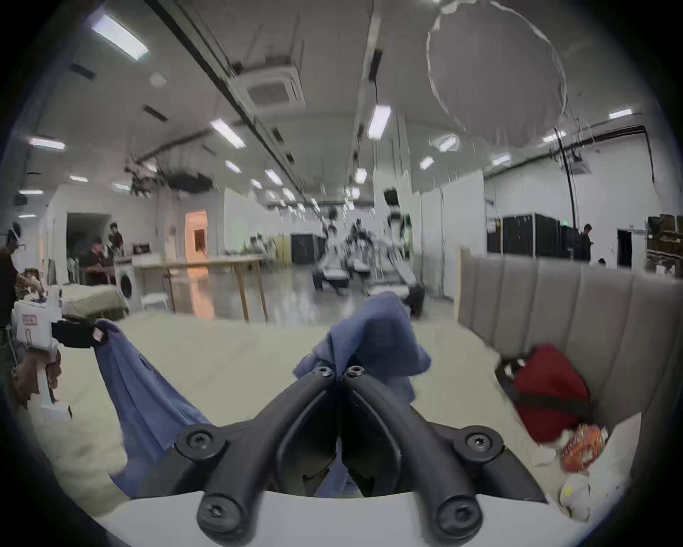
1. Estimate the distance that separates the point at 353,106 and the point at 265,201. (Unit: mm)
~4828mm.
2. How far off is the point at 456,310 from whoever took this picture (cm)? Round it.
~91cm.
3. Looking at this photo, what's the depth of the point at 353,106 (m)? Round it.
~4.61m.
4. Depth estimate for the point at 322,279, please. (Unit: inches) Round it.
~145in.
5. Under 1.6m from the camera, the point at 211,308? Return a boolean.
False
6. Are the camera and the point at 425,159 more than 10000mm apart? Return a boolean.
False
